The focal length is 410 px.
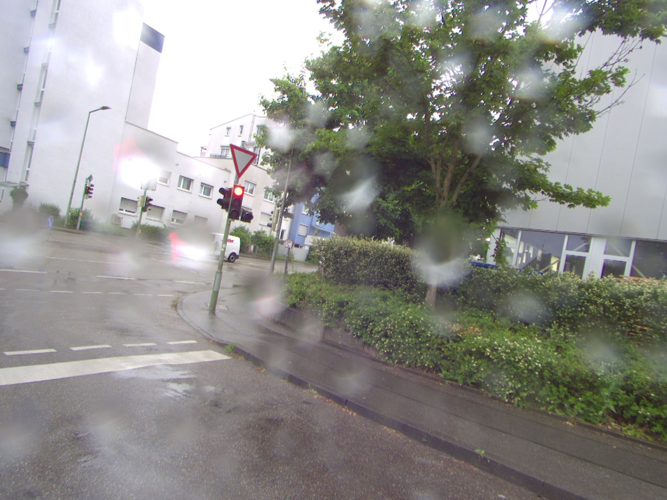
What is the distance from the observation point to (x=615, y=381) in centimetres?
488

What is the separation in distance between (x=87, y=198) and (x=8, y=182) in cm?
719

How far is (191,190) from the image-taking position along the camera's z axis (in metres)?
40.7

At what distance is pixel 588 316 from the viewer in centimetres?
655

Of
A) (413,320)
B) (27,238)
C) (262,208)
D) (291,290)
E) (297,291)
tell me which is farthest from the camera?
(262,208)

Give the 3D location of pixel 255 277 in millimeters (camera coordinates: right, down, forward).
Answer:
(-4551, 1570, 23848)

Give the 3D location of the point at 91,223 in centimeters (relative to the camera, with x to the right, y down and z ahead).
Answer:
(-1783, -190, 2984)

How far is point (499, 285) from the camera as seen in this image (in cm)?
779

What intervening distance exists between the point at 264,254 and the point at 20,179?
22.3 meters

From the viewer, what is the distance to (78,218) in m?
29.2

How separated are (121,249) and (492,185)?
2118 centimetres

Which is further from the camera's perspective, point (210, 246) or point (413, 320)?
point (210, 246)

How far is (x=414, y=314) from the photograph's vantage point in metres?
7.14

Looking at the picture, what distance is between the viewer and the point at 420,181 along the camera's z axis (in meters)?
9.04

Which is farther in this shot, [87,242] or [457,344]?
[87,242]

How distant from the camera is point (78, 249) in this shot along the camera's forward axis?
63.5ft

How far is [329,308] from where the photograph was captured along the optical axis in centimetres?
810

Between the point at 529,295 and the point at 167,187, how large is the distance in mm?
36782

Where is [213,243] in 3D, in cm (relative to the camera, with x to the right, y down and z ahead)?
(-857, -42, 2904)

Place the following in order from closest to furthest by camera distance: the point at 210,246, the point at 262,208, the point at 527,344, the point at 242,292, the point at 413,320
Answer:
the point at 527,344
the point at 413,320
the point at 242,292
the point at 210,246
the point at 262,208

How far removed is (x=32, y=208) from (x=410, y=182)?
30.6m

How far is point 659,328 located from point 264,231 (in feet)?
138

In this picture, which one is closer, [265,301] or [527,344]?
[527,344]
